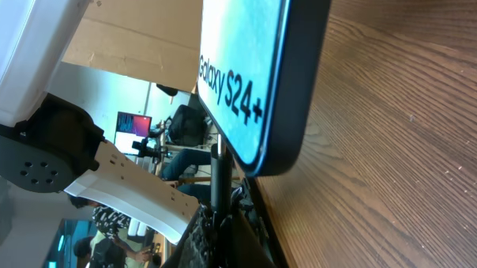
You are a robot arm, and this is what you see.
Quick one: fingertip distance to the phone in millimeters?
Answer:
74 millimeters.
